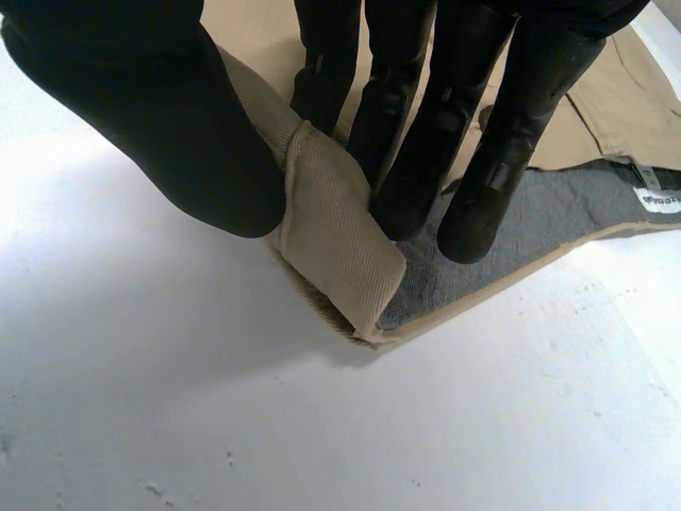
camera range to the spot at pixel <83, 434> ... 4 inches
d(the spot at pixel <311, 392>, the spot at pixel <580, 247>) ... 6 inches
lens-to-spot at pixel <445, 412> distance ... 5 inches
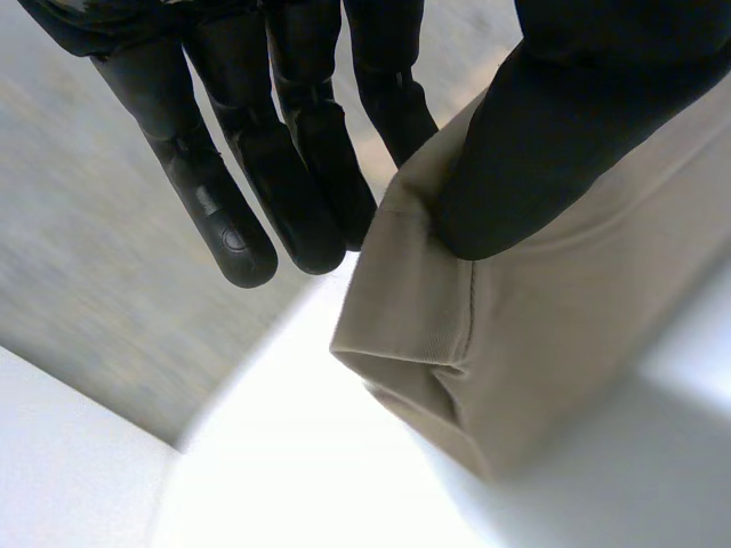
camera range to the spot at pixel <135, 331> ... 24 inches
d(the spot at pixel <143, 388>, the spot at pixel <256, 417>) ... 8 inches
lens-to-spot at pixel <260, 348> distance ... 26 inches
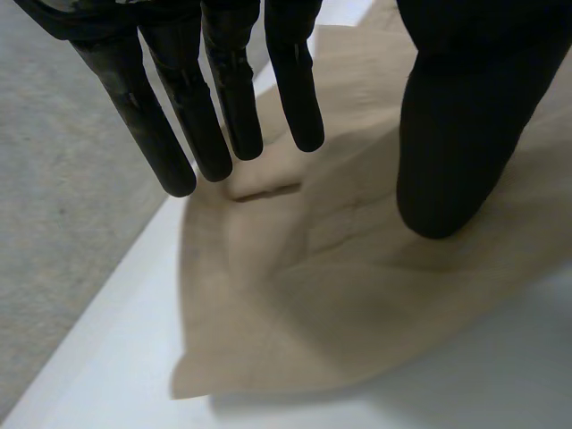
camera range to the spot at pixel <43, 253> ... 18 inches
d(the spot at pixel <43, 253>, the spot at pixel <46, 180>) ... 4 inches
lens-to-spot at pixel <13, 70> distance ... 17 inches
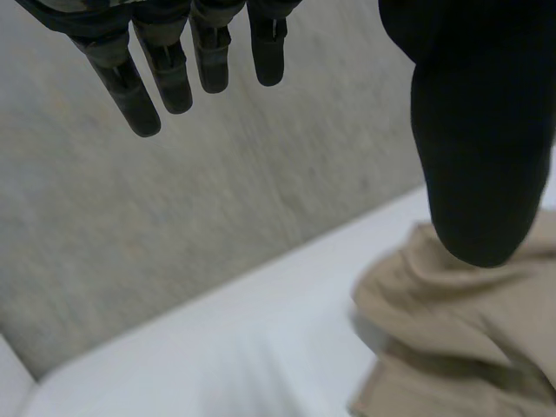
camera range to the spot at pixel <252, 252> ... 29 inches
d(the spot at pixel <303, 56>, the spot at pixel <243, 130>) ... 8 inches
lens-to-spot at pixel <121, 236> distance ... 26 inches
